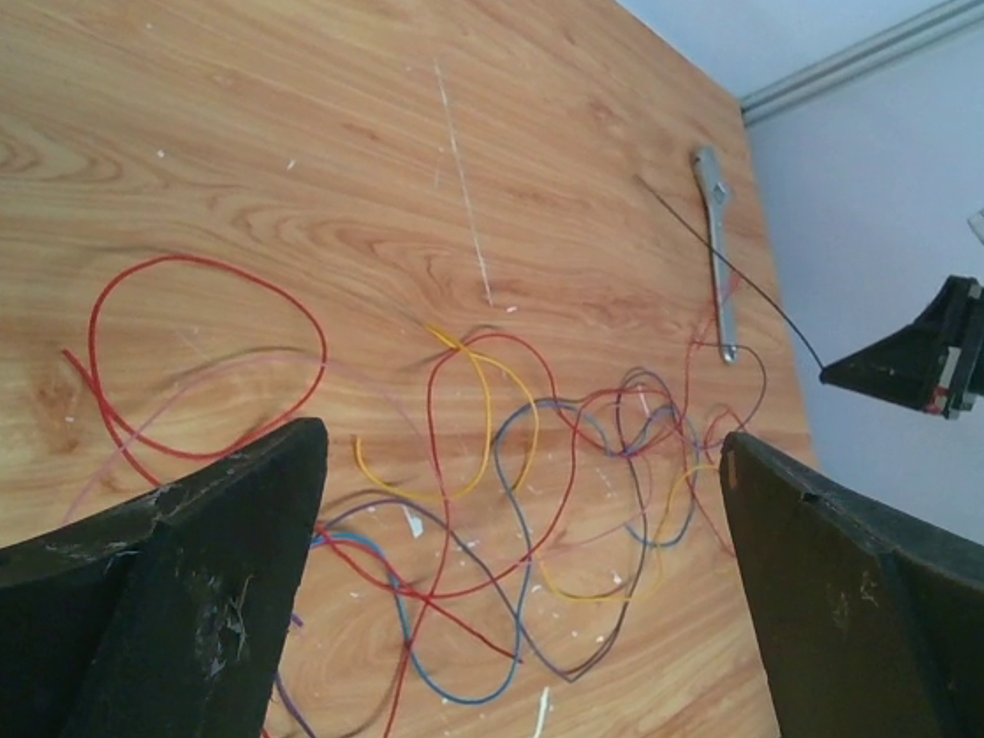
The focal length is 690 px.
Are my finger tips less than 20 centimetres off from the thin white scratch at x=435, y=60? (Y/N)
N.
